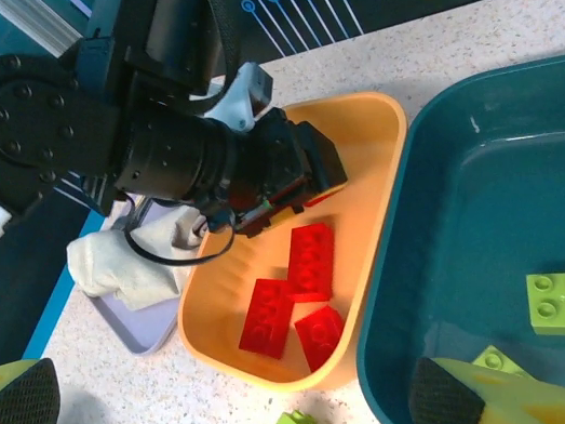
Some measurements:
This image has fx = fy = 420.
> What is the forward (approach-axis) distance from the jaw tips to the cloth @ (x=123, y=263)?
35.2 centimeters
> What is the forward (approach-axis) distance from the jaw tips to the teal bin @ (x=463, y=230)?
20.7 centimeters
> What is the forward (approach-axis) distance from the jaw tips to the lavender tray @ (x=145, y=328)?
31.2 centimeters
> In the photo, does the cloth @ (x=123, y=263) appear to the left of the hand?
yes
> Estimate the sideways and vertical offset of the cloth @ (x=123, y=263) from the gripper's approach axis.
left: 12.4 centimeters and down: 18.7 centimeters
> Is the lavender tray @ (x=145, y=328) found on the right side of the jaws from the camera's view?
no
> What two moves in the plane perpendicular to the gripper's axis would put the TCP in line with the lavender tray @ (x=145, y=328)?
left: 9.7 centimeters and down: 24.8 centimeters
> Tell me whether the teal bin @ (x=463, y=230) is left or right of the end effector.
right
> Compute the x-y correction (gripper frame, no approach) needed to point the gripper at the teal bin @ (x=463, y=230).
right: 17.1 centimeters and down: 6.9 centimeters
